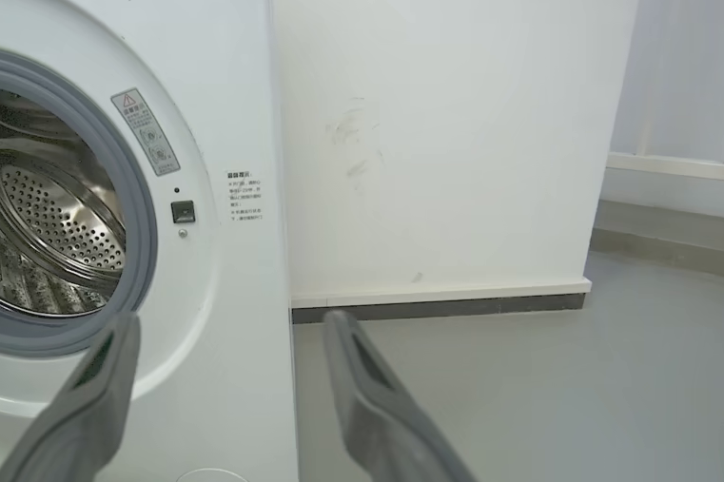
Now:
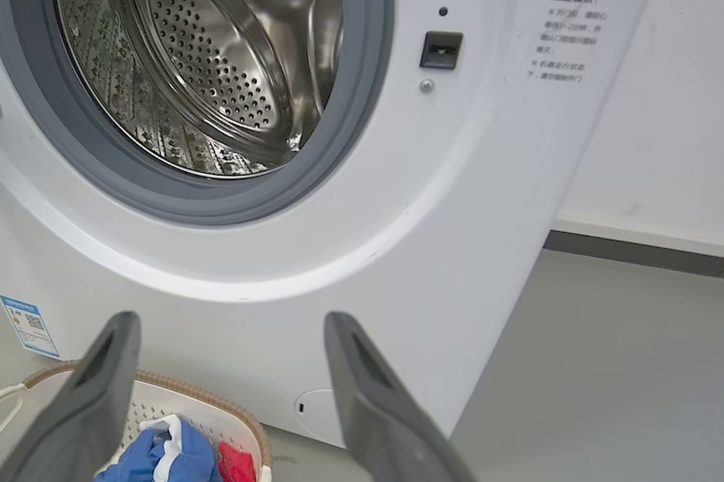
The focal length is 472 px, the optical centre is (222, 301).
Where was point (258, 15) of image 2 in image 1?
[92, 189]
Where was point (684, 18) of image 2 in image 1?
[399, 143]
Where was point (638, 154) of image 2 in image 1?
[406, 237]
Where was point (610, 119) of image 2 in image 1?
[377, 217]
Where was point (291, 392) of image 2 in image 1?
[167, 479]
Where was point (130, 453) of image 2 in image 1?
out of view
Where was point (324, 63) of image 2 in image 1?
hidden
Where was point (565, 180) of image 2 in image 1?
[281, 276]
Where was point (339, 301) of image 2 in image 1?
[175, 391]
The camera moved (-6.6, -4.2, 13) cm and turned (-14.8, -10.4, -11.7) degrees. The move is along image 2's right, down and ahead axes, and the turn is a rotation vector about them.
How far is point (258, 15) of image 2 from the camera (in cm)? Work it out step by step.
Same point in image 1: (92, 189)
Lens distortion: small
Corrected for the turn = (92, 189) rotated by (14.8, 10.4, 11.7) degrees = (212, 37)
Shift in x = 212 − 258 = -46 px
Pixels from centre = 212 − 222 = -10 px
Depth = (focal length × move right − pixels from centre × move ahead) / shift = (472 × (-6.6) − (-10) × 13) / (-46) = (-3115.2 − (-130)) / (-46) = -2985.2 / (-46) = 64.9 cm
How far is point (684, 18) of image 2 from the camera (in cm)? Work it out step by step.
Same point in image 1: (399, 143)
Lens distortion: too large to triangulate
Depth by eye ≈ 62.9 cm
